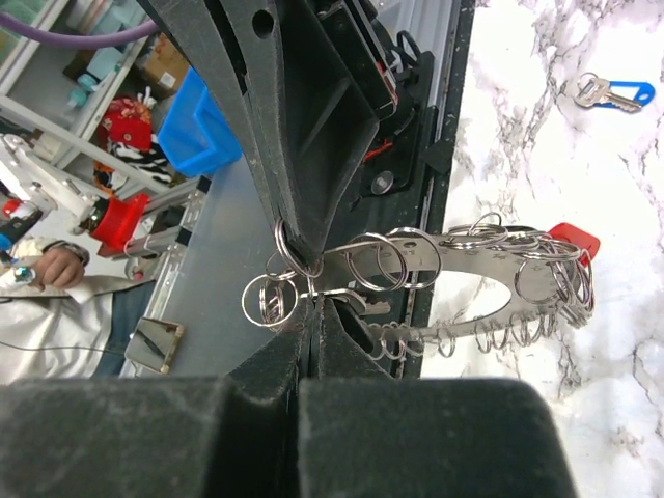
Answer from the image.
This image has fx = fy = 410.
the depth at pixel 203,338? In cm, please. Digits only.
58.8
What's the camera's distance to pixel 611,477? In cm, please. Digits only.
22.8
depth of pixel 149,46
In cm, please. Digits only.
205.5
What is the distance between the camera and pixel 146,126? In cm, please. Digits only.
190.1
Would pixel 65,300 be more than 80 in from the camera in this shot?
nope
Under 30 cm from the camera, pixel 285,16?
yep
